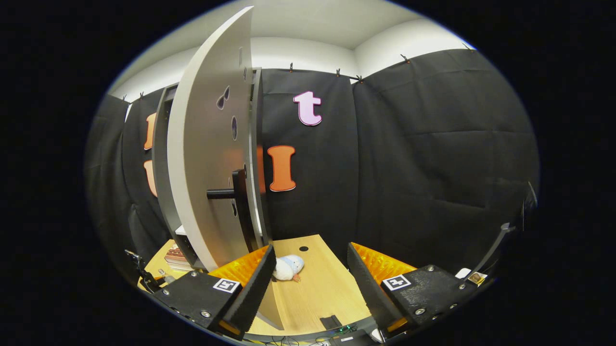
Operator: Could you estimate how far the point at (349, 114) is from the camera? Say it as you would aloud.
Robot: thirty-nine centimetres
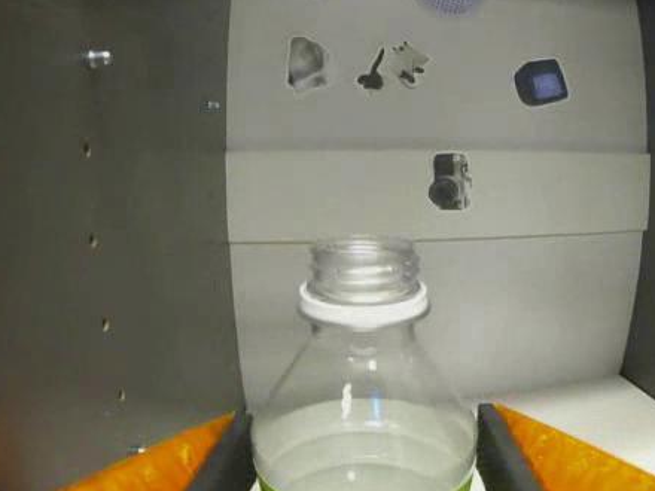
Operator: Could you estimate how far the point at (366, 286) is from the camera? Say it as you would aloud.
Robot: eleven centimetres
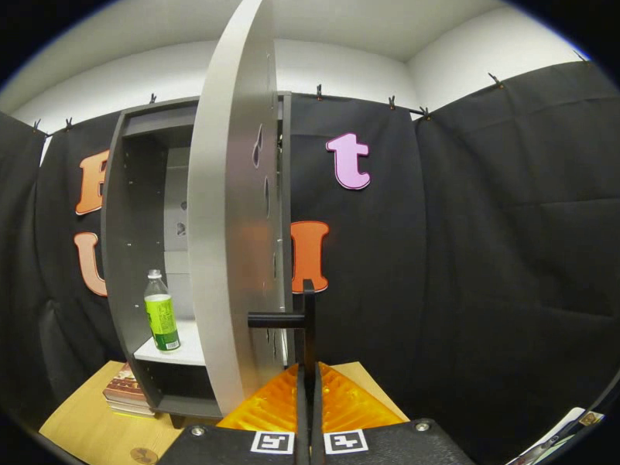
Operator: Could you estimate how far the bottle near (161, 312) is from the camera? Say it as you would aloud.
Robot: sixteen centimetres
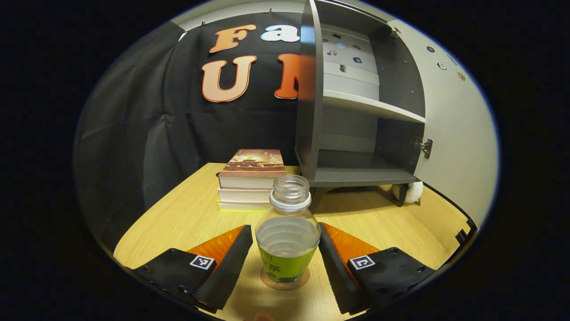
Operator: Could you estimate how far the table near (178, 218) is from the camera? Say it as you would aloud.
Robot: twenty-nine centimetres
